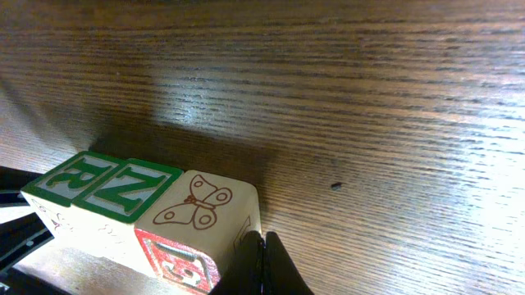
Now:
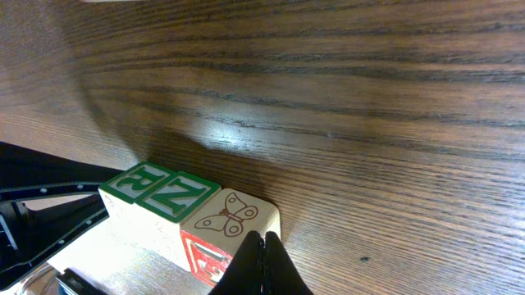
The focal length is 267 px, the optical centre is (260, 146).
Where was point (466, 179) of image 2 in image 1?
[489, 40]
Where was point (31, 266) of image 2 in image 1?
out of view
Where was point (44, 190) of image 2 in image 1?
out of view
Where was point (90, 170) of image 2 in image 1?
moved
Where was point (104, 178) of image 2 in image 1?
moved
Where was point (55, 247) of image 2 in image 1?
out of view
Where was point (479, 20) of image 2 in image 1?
out of view
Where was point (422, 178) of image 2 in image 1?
[424, 48]
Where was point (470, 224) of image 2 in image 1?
[482, 112]
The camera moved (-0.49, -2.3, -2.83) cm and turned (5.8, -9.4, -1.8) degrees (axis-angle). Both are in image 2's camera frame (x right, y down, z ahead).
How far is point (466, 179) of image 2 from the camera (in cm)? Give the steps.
In image 1: (489, 40)
Lens distortion: small
Corrected for the turn = (489, 40) rotated by (-5.8, 9.4, 1.8) degrees = (571, 63)
Disparity in y = 63 - 179 = -116 px
Pixels from centre = 63 - 146 = -83 px
Depth = (focal length · move down - pixels from centre · move ahead) / disparity = (267 · (-2.3) - (-83) · (-2.83)) / (-116) = (-614.1 - 234.89) / (-116) = -848.99 / (-116) = 7.3 cm
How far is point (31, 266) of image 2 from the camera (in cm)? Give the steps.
In image 1: out of view, so can't triangulate
Estimated depth ≈ 13.6 cm
